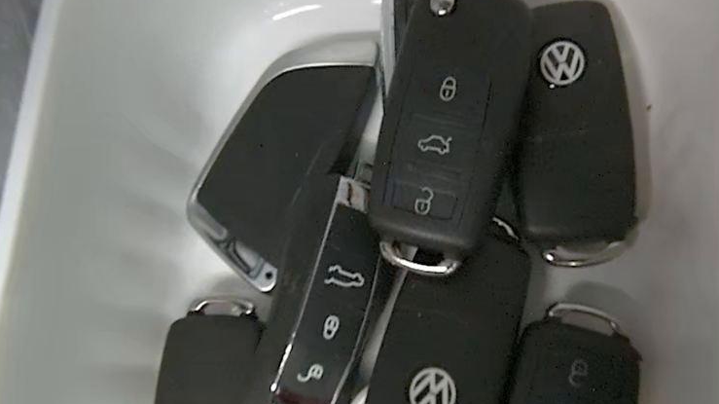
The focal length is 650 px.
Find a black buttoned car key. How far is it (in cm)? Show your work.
Pixel: (575, 152)
Edge pixels: (518, 134), (632, 132)
Apparent size = √((632 − 518)² + (134 − 132)²) = 114 px
Physical size ≈ 3.0 cm
Distance from the camera = focal length × physical size ÷ apparent size = 650 × 3.0 ÷ 114 = 17.1 cm
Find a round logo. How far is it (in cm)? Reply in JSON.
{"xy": [432, 387], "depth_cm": 16.8}
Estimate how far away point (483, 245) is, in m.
0.175
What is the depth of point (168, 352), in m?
0.197
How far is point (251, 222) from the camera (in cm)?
19.8
